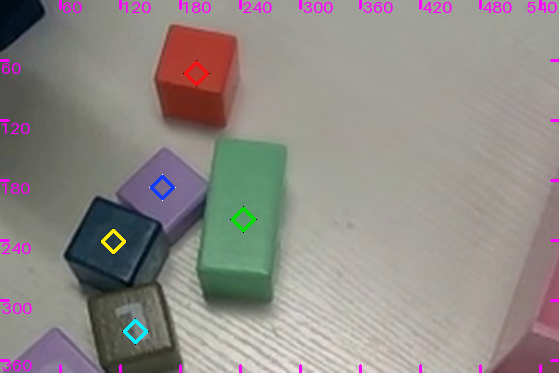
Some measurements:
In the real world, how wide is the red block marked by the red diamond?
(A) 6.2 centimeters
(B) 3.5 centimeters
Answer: (B)
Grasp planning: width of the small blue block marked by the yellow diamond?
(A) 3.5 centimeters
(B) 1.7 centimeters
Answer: (A)
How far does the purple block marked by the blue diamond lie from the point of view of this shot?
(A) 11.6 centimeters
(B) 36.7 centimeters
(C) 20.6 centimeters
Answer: (B)
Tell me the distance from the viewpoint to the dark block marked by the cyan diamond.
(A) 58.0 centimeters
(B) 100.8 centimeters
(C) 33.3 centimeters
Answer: (C)
